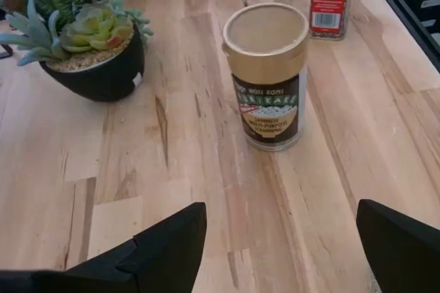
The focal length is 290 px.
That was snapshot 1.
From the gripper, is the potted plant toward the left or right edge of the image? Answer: left
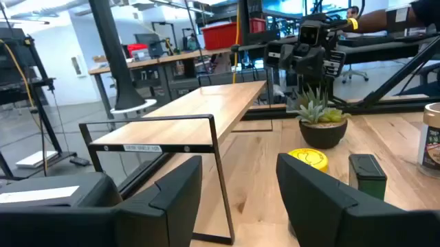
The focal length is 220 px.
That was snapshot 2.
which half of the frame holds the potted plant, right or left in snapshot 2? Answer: right
